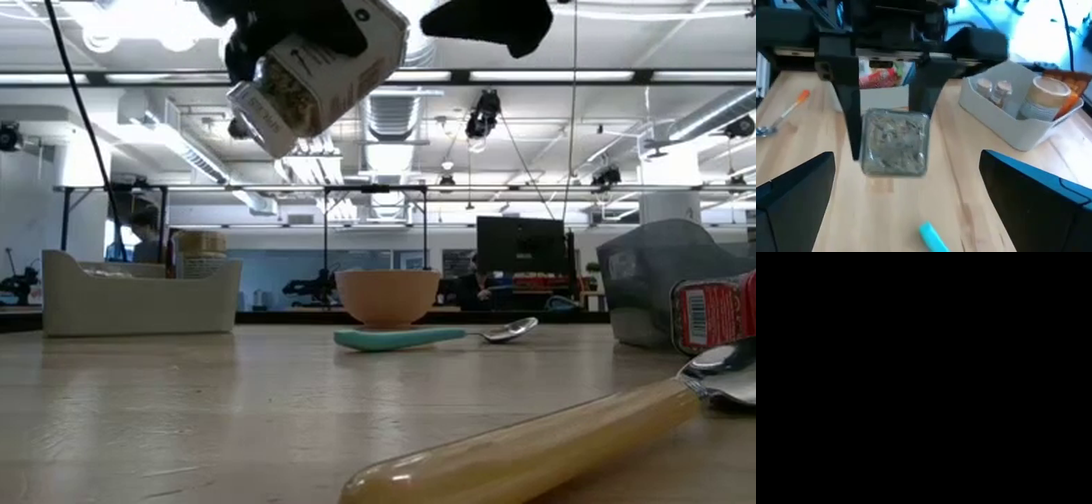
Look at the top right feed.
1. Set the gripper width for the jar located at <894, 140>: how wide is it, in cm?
4 centimeters
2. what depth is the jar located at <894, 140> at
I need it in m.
0.14 meters
